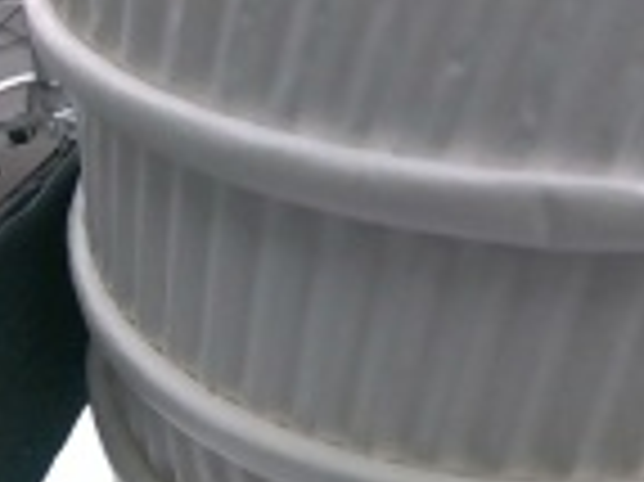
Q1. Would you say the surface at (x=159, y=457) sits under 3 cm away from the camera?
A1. nope

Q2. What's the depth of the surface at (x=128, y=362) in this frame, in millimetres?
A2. 60

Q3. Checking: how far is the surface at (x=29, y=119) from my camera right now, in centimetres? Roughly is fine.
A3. 191

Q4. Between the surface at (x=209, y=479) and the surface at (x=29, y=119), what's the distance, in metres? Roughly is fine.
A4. 1.94

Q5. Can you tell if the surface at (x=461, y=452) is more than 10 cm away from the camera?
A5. nope

